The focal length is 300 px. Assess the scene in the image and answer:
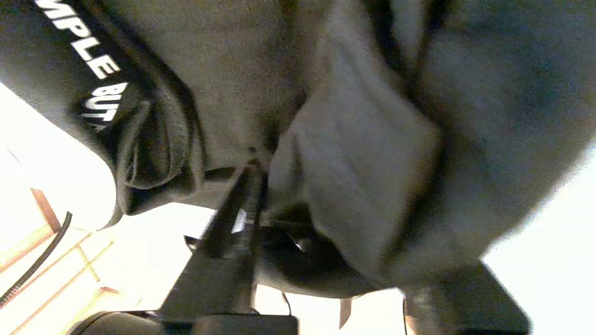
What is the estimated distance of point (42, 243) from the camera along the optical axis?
4.602 ft

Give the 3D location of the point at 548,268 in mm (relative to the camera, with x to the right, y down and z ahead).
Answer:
(142, 57, 170)

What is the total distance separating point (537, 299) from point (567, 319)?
0.03 metres

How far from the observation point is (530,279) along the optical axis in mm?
179

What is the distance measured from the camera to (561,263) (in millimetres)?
165

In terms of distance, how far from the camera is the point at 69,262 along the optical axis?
1.39m

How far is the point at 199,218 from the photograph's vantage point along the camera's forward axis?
24.4 cm

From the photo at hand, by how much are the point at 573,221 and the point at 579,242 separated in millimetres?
15

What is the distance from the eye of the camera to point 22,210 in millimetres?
1302

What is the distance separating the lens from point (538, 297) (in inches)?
7.33

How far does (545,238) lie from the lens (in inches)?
6.23

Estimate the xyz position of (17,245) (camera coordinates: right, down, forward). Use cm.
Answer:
(-124.0, 33.6, 131.3)

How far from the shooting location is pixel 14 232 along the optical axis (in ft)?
4.25

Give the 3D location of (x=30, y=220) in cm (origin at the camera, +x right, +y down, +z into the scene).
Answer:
(-120.5, 23.0, 133.7)
